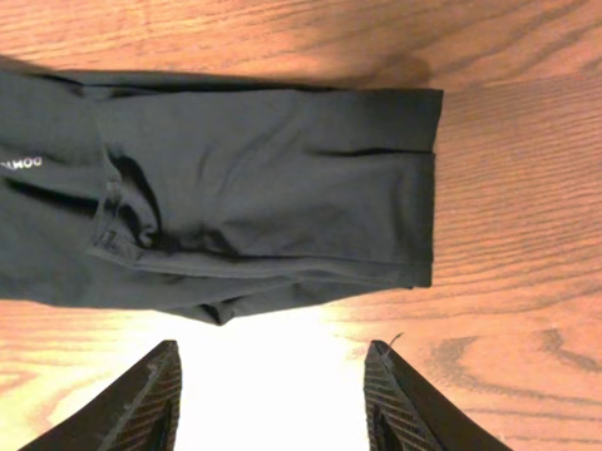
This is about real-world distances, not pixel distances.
distance from the spot at pixel (455,78) to the spot at pixel (179,290) is roughly 10.2 inches
The distance from the camera to the spot at pixel (215,132) is 12.1 inches.
How much farther the spot at pixel (179,290) is than the spot at pixel (147,425) from the camera: 9.5 inches.
The distance separating the spot at pixel (568,118) and the spot at pixel (55,293) is roughly 16.3 inches.
The spot at pixel (55,293) appears at a camera distance of 12.5 inches.
